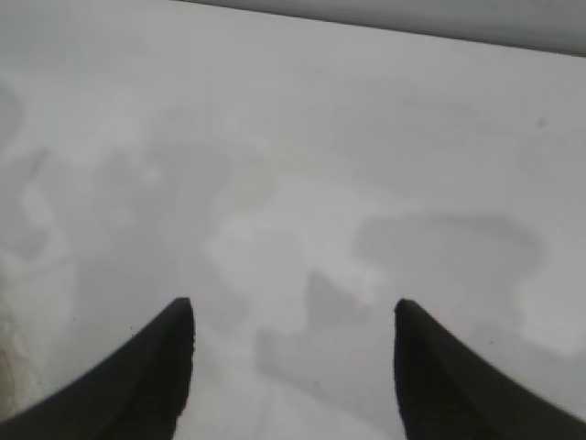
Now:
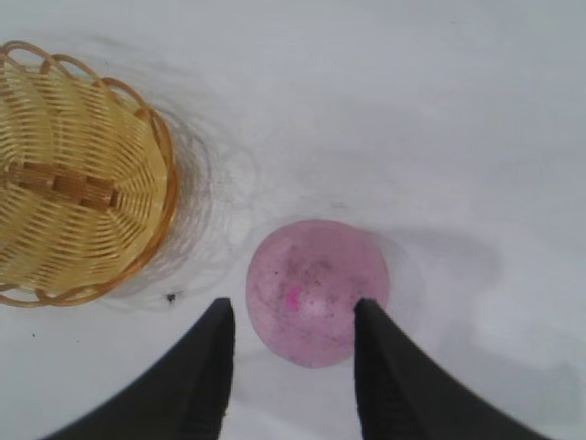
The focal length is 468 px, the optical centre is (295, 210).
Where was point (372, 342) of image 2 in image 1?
on the gripper
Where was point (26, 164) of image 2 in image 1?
out of view
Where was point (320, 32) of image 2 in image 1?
[340, 329]
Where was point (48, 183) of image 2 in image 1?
out of view
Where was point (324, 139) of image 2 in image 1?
out of view
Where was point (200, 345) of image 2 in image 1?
on the gripper
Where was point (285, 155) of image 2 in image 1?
out of view
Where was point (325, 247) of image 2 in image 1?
out of view
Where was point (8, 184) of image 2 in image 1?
out of view
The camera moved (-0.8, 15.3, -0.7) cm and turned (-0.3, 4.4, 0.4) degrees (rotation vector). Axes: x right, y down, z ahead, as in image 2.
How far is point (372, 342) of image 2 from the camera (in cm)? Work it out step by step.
Same point in image 1: it moves with the camera, so can't triangulate
Depth ≈ 10.0 cm
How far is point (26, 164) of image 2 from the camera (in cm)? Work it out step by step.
Same point in image 1: out of view, so can't triangulate
Depth ≈ 26.5 cm
